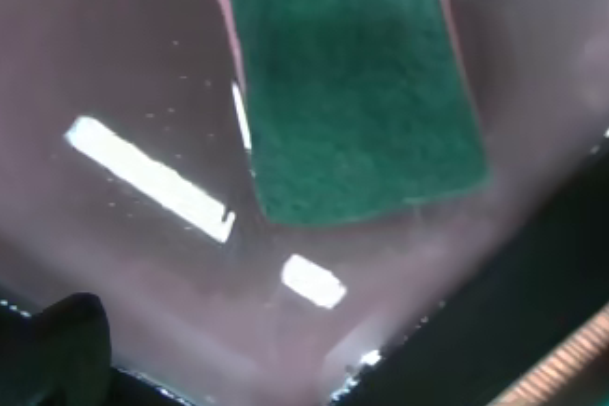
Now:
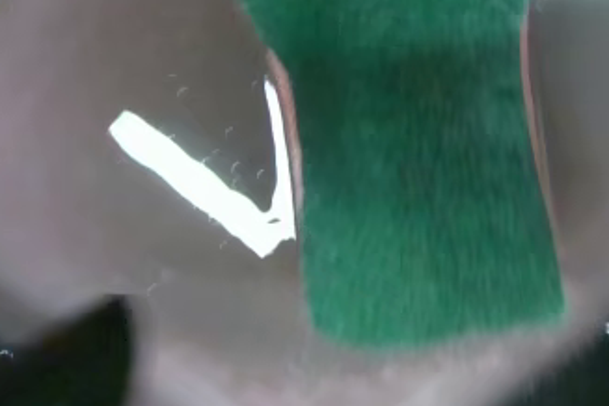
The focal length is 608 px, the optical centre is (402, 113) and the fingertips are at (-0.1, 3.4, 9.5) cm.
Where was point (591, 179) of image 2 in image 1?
[513, 79]
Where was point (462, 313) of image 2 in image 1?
[398, 180]
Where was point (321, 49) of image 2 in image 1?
out of view
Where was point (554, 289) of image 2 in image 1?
[477, 156]
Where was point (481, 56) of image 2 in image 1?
out of view
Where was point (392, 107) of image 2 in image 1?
out of view
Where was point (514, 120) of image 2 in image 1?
[429, 1]
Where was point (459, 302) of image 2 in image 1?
[393, 169]
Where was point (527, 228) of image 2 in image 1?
[448, 99]
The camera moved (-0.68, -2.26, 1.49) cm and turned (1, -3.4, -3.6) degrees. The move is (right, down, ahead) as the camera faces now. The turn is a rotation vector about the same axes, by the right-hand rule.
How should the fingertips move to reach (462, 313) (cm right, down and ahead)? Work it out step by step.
In image 1: (398, 180)
Lens distortion: small
Without the rotation = (398, 180) rotated by (-1, 3.4, 3.6) degrees = (430, 192)
Parallax in y = 192 - 313 = -121 px
Pixels from centre = 192 - 113 = 79 px
Depth = (focal length · move down - pixels from centre · move ahead) / parallax = (608 · (-2.26) - 79 · 1.49) / (-121) = (-1374.08 - 117.71) / (-121) = -1491.79 / (-121) = 12.3 cm
Right of the camera = (x - centre x) · depth / focal length = (462 - 402) · 12.3 / 608 = 1.2 cm
Down from the camera = (y - centre y) · depth / focal length = (313 - 113) · 12.3 / 608 = 4.0 cm
Offset = (right, down, depth) - fingertips = (1.2, 4.0, 12.3) - (-0.1, 3.4, 9.5) = (1.3, 0.6, 2.8) cm
Would closing now pinch that exact spot? no
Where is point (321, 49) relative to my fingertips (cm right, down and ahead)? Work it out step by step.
In image 1: out of view, so can't triangulate
Depth by eye ≈ 11.0 cm
Right of the camera = (x - centre x) · depth / focal length = (321 - 402) · 11.0 / 608 = -1.5 cm
Down from the camera = (y - centre y) · depth / focal length = (49 - 113) · 11.0 / 608 = -1.2 cm
Offset = (right, down, depth) - fingertips = (-1.5, -1.2, 11.0) - (-0.1, 3.4, 9.5) = (-1.4, -4.6, 1.5) cm
Would closing now pinch that exact spot? no
